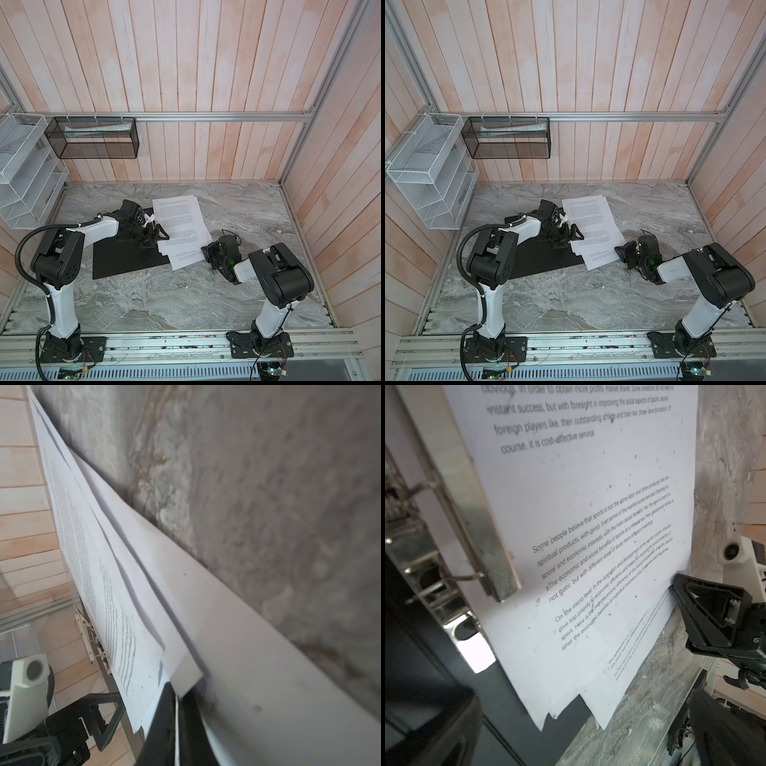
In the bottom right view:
The vertical component of the files @ [599, 516]'s offset from the gripper axis, in the wrist image, is 6.2cm up.
Relative to where the gripper currently aims, the clip @ [424, 543] lies 5.2cm to the left and 6.7cm up.
To line the gripper up with the files @ [599, 516], it needs to move 1.1cm to the right.
